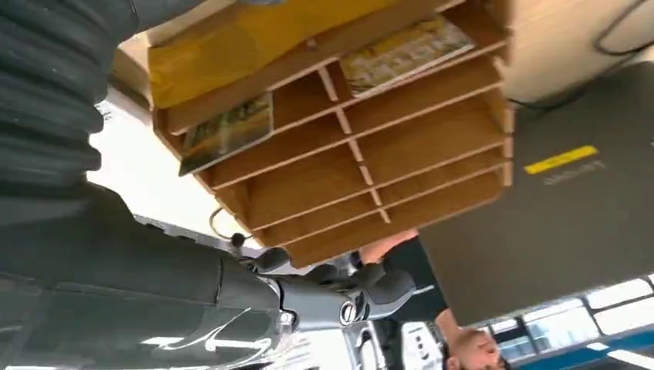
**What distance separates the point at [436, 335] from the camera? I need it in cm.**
approximately 200.6 centimeters

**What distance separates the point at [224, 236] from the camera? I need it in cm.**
approximately 60.8 centimeters

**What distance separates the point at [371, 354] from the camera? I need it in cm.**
approximately 193.7 centimeters

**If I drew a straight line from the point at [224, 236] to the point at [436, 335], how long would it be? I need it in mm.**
approximately 1823 millimeters

